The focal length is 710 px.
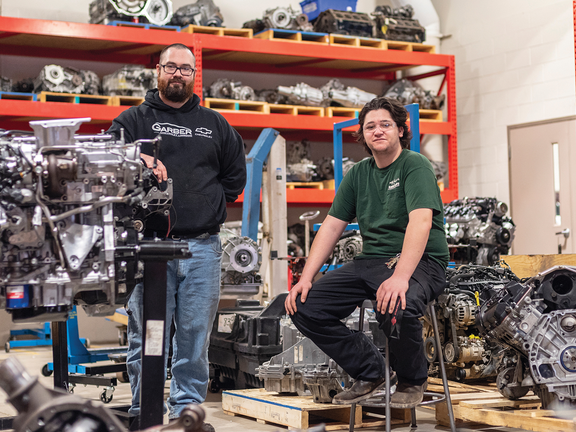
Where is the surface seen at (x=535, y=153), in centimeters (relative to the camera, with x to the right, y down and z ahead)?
(308, -78, 884)

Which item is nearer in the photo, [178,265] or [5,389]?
[5,389]

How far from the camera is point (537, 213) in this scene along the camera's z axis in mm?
8796

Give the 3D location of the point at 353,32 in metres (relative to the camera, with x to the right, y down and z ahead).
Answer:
(0.84, -2.36, 9.13)

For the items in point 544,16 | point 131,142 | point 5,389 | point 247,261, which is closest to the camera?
point 5,389

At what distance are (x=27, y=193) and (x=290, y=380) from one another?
221 cm

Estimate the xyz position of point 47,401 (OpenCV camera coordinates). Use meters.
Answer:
(-0.71, 0.55, 2.08)

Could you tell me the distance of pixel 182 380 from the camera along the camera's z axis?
10.6 feet

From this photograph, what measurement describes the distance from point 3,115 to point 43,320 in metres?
5.16

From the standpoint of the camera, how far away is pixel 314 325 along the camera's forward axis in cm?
339

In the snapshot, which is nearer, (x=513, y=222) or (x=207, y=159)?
(x=207, y=159)

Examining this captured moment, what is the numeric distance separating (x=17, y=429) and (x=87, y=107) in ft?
19.1

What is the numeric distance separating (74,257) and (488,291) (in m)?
2.38

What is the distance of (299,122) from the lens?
8.53 metres

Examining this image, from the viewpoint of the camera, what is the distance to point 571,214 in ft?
27.5

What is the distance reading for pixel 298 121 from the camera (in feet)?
28.0

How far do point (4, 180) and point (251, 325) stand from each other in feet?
7.66

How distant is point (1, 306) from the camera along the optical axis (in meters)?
2.56

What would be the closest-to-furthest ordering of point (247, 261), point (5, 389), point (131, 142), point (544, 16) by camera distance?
point (5, 389) < point (131, 142) < point (247, 261) < point (544, 16)

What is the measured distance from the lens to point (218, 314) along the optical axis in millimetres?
4984

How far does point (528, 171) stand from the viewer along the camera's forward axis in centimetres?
893

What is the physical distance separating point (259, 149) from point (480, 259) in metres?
2.19

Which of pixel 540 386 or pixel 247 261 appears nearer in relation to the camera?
pixel 540 386
